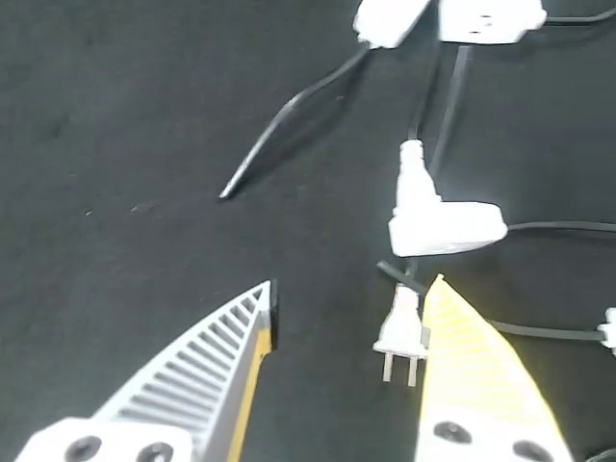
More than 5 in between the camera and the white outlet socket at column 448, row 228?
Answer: Yes.
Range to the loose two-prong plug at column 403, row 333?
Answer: 9 in.
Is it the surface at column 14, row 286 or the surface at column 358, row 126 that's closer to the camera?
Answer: The surface at column 14, row 286.
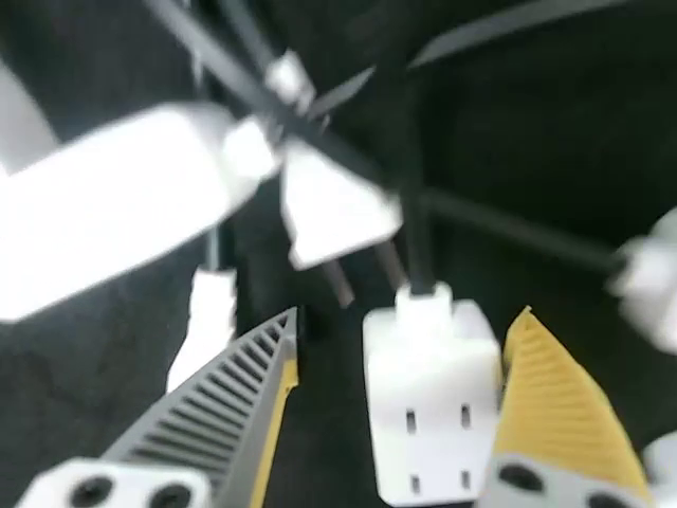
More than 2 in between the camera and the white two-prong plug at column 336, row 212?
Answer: Yes.
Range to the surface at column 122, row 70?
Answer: 4 in.
